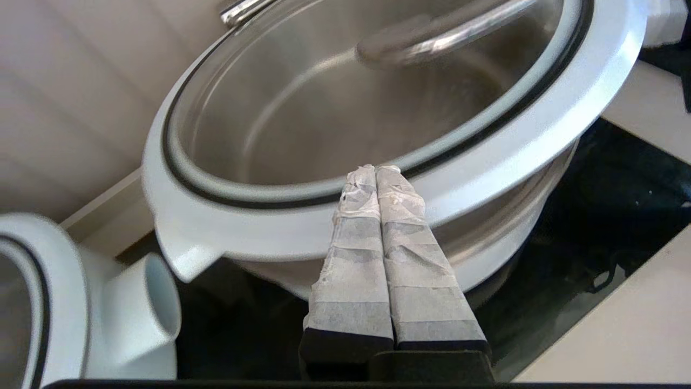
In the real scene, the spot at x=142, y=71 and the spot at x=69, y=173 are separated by 0.16 metres, point to point.
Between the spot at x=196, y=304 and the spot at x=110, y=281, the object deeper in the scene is the spot at x=196, y=304.
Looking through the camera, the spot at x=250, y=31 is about 0.38 metres away.
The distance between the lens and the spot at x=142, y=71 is 0.42 metres.
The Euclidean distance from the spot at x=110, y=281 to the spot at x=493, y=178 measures 0.31 metres.
